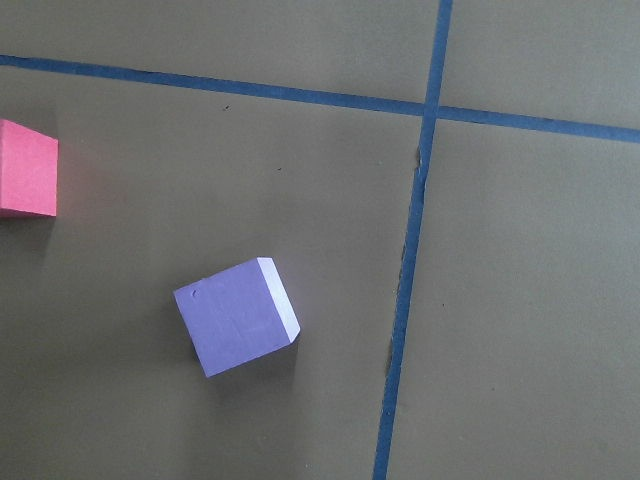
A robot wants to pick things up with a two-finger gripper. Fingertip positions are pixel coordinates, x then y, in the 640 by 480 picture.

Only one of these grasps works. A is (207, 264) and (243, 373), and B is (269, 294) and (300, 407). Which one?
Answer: A

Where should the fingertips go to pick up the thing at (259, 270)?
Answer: [[229, 250], [258, 372]]

